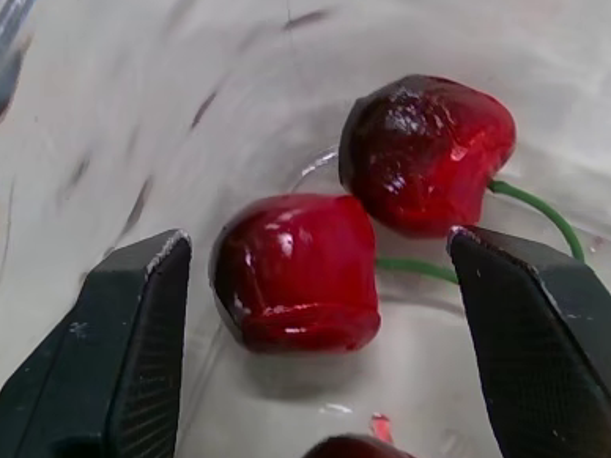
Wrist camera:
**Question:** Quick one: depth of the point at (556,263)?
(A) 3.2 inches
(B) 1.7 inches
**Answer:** (A)

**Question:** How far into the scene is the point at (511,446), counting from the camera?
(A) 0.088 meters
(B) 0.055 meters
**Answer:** (A)

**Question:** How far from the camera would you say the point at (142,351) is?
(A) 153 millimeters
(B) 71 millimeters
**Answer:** (B)

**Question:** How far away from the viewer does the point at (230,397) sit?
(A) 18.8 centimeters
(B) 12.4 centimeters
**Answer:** (B)

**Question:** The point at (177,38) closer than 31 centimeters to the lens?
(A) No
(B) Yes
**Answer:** (B)

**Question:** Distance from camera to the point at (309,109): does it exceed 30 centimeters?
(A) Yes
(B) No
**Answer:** (B)

